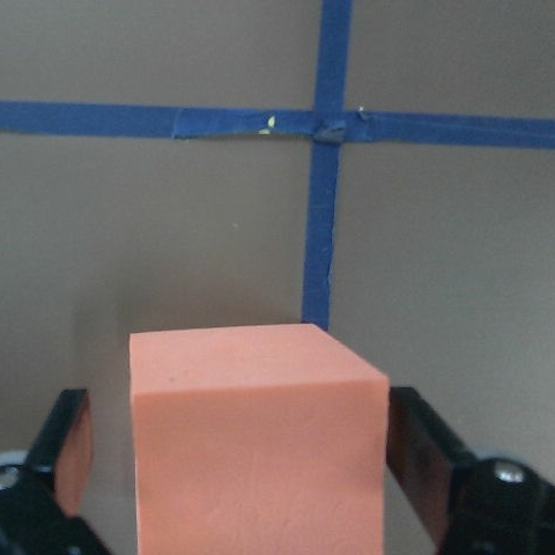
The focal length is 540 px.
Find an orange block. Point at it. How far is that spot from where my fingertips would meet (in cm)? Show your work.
Where the fingertips would meet: at (236, 406), depth ≈ 15.9 cm
Orange block: at (259, 421), depth ≈ 12.5 cm
Forward = object depth − fingertip depth = 12.5 − 15.9 = -3.4 cm
Right of the fingertips ≈ 0.3 cm
Down from the fingertips ≈ -0.5 cm
Straight-line distance = √(forward² + right² + down²) = √((-3.4)² + 0.3² + (-0.5)²) = 3.4 cm
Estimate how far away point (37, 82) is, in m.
0.166
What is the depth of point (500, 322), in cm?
19.4
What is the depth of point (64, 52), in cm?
16.6
